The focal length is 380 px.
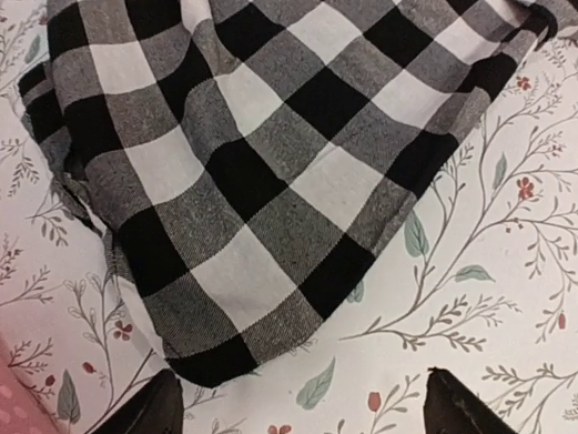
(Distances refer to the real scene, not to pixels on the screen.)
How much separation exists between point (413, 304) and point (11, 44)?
1.217 feet

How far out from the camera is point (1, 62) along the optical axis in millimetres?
241

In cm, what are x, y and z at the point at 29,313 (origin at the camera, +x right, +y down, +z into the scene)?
(-16.2, 6.2, 19.4)

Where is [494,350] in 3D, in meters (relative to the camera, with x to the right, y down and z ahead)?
(0.119, 0.080, 0.191)

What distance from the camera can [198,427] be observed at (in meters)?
0.181

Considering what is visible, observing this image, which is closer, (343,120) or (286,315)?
(286,315)

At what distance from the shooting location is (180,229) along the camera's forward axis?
18.7 cm

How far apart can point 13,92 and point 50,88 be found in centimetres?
4.1

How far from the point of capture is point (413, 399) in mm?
185

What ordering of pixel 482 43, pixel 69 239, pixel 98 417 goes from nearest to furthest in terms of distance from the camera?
1. pixel 98 417
2. pixel 69 239
3. pixel 482 43

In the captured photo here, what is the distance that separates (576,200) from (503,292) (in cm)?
9.4

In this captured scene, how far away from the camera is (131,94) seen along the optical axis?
215 mm

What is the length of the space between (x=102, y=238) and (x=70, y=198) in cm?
3.6

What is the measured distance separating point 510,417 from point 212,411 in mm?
175

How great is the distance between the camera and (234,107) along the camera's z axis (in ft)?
0.722

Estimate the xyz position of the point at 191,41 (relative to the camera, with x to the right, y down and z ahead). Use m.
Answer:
(-0.062, -0.108, 0.213)

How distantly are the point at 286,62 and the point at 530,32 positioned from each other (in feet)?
0.577

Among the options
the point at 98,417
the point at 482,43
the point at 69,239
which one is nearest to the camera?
the point at 98,417

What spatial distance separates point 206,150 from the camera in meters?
0.193

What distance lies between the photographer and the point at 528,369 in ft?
0.613

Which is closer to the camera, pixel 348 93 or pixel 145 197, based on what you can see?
pixel 145 197

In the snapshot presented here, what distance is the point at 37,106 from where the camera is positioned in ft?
0.732
